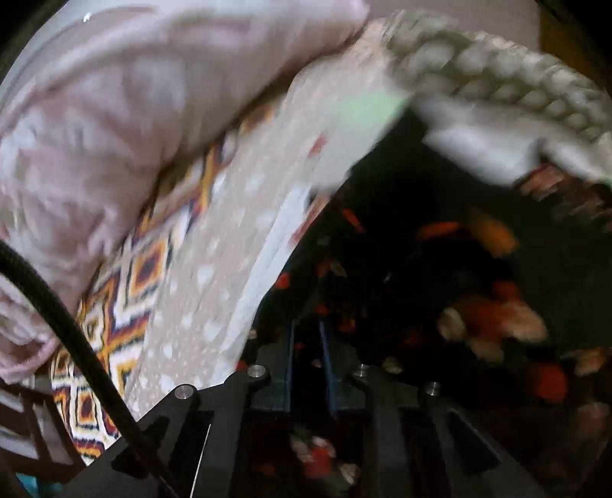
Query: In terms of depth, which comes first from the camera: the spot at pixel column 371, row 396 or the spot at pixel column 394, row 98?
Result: the spot at pixel column 371, row 396
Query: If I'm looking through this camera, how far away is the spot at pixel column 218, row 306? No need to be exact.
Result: 167 millimeters
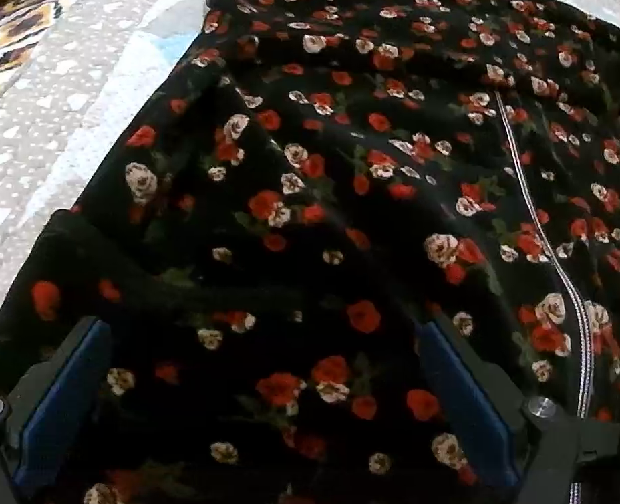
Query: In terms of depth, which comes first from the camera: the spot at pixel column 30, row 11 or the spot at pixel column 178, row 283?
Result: the spot at pixel column 178, row 283
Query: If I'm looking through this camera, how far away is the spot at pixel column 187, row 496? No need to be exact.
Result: 120 millimeters
